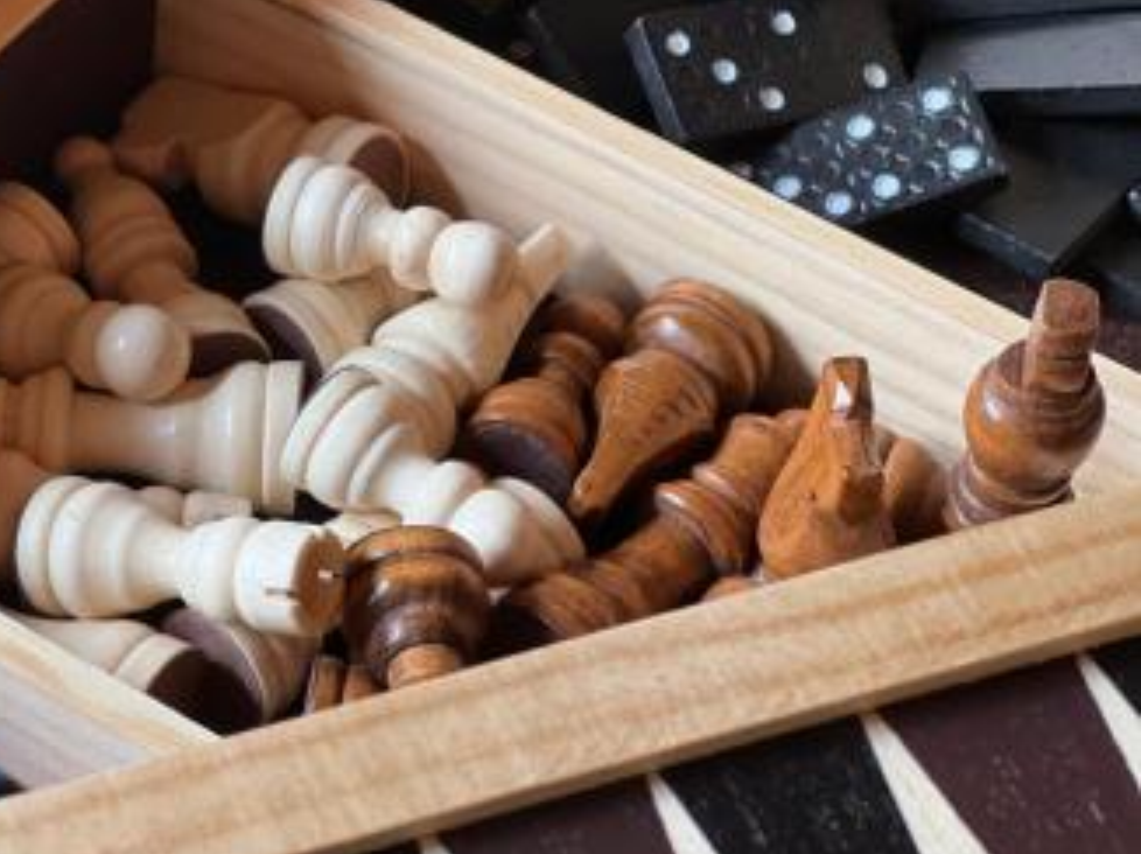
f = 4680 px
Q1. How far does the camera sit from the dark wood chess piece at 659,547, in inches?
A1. 21.2 in.

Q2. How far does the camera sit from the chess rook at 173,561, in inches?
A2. 20.8 in.

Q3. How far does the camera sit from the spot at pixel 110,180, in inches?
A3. 23.0 in.

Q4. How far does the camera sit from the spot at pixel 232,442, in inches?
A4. 21.7 in.

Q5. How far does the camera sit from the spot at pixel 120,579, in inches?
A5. 21.0 in.

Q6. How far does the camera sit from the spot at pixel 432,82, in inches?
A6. 22.8 in.

